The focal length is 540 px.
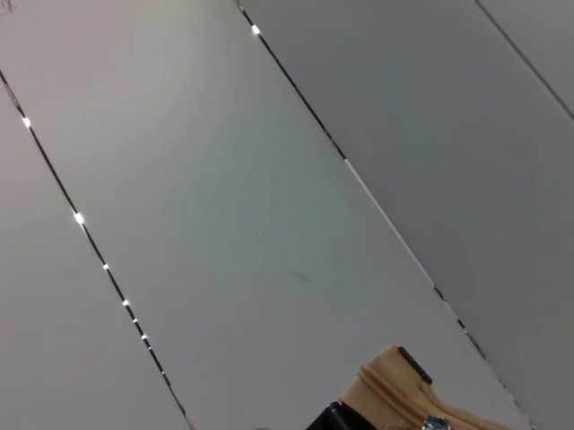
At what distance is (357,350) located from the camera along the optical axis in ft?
2.556

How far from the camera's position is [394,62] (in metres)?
0.656

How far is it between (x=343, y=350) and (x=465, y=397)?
182 mm

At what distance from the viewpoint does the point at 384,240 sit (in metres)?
0.834

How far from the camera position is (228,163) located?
33.54 inches

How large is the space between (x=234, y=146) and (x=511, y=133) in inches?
17.40

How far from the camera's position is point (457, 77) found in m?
0.578

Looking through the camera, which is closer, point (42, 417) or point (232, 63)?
point (42, 417)

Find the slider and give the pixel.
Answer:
[437, 421]

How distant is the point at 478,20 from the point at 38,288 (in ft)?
2.120

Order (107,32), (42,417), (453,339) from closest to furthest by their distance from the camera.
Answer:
(42,417)
(453,339)
(107,32)

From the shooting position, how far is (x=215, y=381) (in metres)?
0.747

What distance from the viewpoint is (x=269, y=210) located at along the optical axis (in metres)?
0.833

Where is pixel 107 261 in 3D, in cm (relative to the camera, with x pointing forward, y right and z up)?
(78.2, -26.6, -6.4)

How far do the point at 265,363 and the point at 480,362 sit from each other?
31.0cm

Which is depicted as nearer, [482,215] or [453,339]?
[482,215]

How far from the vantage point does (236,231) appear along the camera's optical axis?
2.679ft

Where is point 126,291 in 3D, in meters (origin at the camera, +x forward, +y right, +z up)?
(0.771, -0.235, -0.107)
